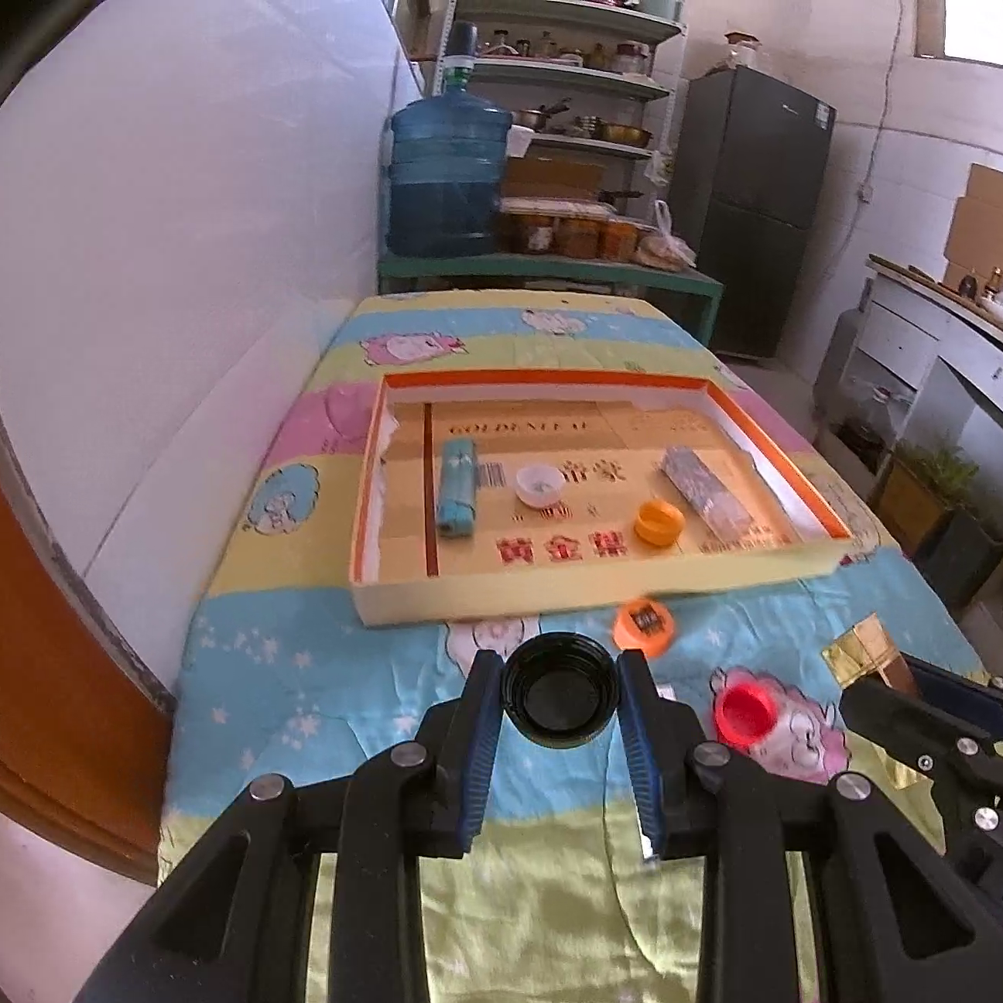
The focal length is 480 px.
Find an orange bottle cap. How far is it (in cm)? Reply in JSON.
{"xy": [661, 523], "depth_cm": 29.7}
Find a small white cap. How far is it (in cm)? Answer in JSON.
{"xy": [541, 484], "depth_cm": 30.0}
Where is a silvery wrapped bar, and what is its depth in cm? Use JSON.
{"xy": [703, 492], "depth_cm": 30.5}
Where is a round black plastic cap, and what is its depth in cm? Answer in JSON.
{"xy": [560, 689], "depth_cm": 12.2}
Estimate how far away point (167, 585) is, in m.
0.184
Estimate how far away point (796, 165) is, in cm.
141.1
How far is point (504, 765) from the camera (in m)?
0.181
